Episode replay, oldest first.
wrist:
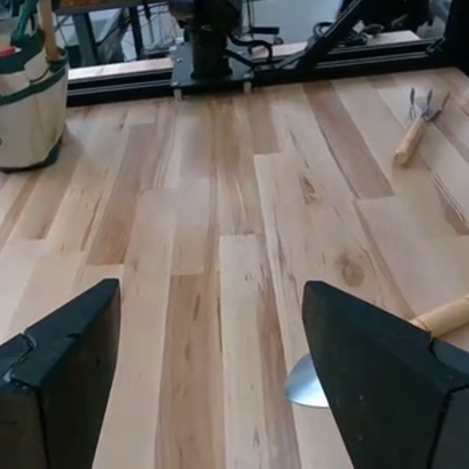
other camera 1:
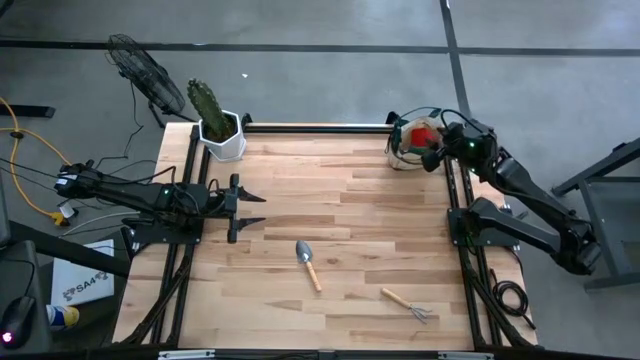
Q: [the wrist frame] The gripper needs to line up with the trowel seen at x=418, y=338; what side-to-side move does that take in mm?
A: right by 31 millimeters
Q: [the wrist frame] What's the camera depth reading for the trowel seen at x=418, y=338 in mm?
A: approximately 73 millimeters
